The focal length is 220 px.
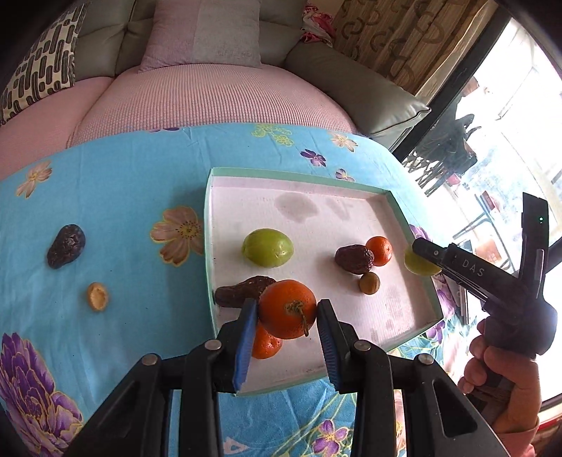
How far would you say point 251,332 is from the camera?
0.10m

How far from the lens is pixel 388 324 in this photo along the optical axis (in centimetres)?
24.1

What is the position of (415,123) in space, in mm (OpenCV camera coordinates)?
(461, -438, 567)

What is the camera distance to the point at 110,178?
20.4 centimetres

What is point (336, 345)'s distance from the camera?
0.281 feet

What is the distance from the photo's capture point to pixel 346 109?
56.3 cm

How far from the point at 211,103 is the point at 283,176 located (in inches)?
10.79

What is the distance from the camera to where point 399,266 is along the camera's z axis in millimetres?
297

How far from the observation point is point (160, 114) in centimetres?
30.4

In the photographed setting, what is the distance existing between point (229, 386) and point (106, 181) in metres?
0.29

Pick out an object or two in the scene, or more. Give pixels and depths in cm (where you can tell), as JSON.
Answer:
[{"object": "green fruit", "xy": [268, 247], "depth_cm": 19.5}, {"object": "orange mandarin", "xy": [287, 308], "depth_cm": 11.8}, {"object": "dark date", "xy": [66, 246]}, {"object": "small tan fruit", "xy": [97, 296]}, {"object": "small brown fruit", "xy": [370, 283], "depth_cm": 23.5}]

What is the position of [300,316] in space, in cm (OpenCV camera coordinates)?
(0.9, 3.9, 11.7)

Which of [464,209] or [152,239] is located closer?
[152,239]

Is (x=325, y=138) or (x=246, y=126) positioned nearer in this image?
(x=246, y=126)

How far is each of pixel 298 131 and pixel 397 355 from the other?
0.42 metres

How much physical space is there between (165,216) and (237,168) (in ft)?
0.33

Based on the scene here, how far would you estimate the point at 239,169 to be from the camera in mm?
241
